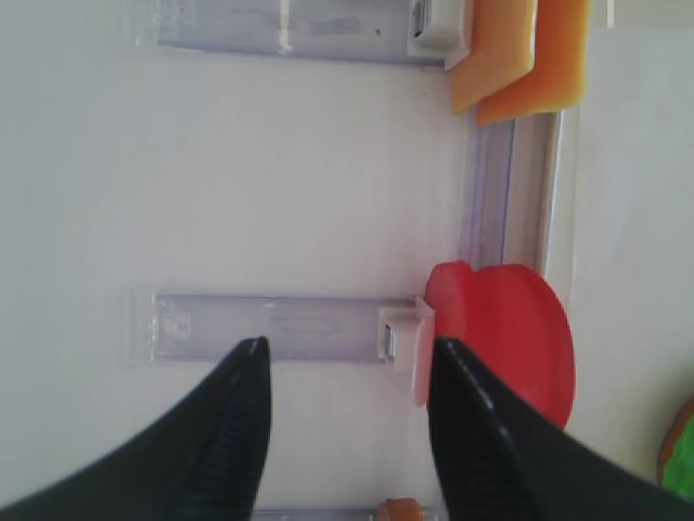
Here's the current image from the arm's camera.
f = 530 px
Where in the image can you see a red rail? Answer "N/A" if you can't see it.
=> N/A
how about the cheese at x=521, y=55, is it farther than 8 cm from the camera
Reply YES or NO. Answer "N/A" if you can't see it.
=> YES.
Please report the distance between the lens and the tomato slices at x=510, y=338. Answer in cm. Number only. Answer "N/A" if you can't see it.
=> 21.2
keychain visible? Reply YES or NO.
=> NO.
